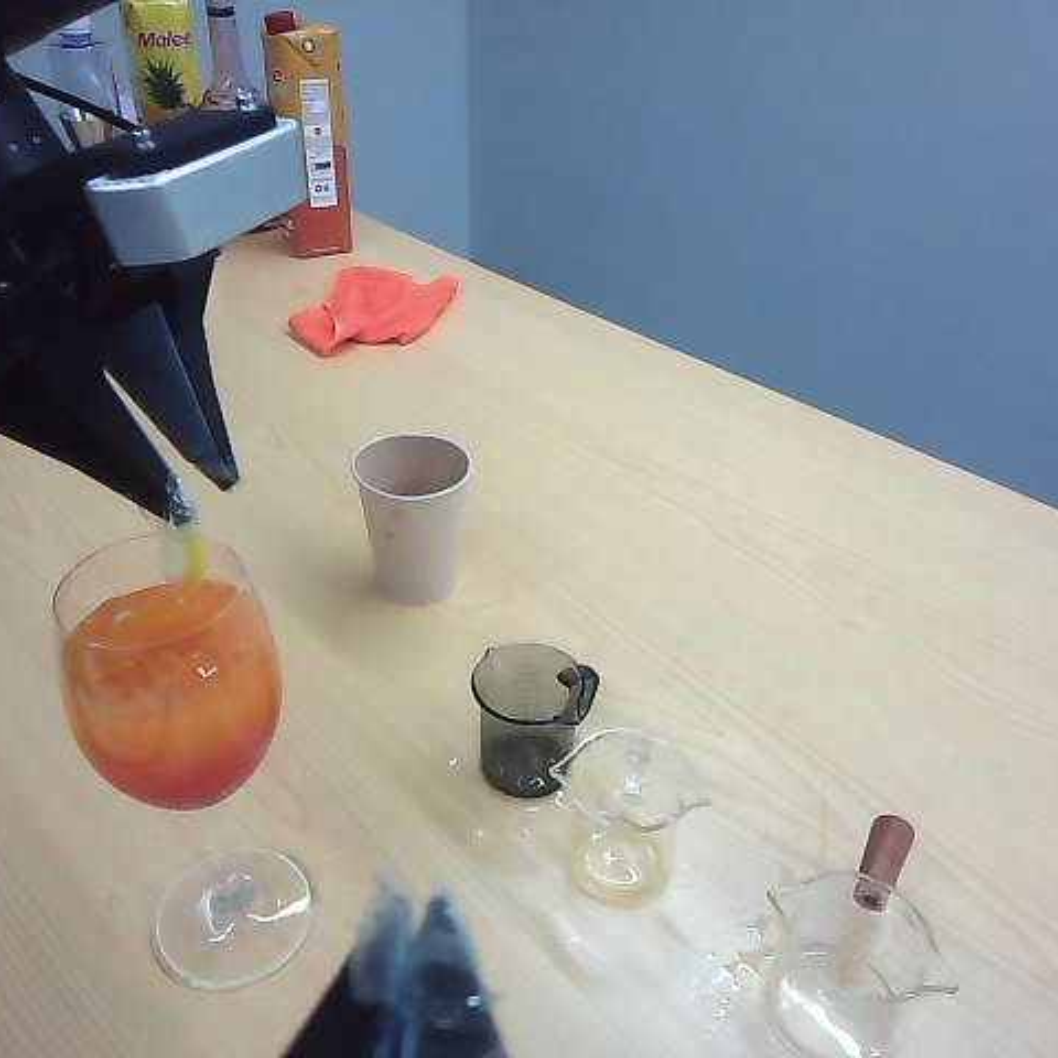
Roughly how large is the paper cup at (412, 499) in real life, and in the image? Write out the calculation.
Real span ≈ 10.9 cm
Opposite edges: (412, 435), (412, 602)
Apparent span = 602 - 435 = 167 px
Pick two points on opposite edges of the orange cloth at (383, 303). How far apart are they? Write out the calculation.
Real span ≈ 17.0 cm
Opposite edges: (288, 318), (454, 293)
Apparent span = √((454 - 288)² + (318 - 293)²) = 168 px
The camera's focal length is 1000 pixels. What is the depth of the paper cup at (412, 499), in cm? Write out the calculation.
Depth = focal length · real span / apparent span = 1000 · 10.9 / 167 = 65.3 cm
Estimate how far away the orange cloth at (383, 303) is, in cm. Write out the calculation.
Depth = focal length · real span / apparent span = 1000 · 17.0 / 168 = 101.2 cm
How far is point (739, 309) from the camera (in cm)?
194.1
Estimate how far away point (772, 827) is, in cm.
52.1
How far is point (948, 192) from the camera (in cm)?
157.0
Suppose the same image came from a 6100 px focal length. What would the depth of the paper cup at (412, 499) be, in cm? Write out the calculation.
Depth = focal length · real span / apparent span = 6100 · 10.9 / 167 = 398.1 cm
